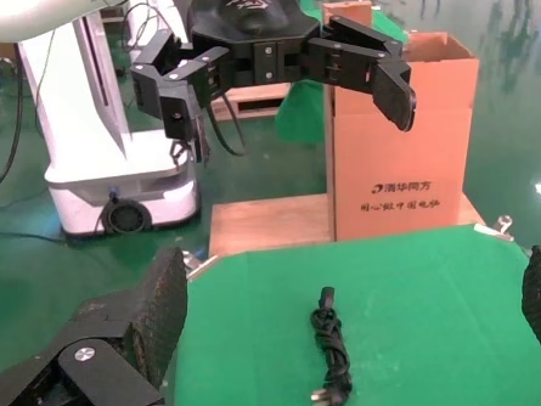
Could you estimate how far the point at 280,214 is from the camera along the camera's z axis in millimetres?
2237

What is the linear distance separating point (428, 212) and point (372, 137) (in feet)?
1.054

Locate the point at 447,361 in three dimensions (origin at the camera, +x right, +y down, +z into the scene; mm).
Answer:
(242, 217, 691)

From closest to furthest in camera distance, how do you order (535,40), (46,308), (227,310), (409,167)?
1. (227,310)
2. (409,167)
3. (46,308)
4. (535,40)

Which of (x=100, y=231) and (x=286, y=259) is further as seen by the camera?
(x=100, y=231)

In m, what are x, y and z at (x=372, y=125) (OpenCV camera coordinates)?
(0.288, -0.214, 1.477)

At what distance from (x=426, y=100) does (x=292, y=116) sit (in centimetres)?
87.8

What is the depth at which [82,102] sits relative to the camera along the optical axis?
210.0cm

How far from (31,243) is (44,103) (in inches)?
24.29

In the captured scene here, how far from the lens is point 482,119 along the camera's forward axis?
2703 mm

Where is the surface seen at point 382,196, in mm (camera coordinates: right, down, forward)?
(343, -20, 1595)

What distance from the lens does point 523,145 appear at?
2441 millimetres

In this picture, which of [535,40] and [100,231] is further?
[535,40]

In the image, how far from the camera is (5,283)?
2.106 meters

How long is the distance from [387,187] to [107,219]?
1219 mm

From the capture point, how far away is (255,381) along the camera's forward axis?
701 mm

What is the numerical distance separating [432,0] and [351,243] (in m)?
4.489

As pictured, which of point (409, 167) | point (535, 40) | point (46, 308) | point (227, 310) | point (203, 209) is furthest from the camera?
point (535, 40)

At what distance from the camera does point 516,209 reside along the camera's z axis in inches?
78.79

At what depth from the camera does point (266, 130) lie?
3.031 m

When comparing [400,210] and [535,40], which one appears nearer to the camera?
[400,210]

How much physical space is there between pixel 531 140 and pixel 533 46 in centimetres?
152.5

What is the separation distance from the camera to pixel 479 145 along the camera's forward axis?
248.2 cm
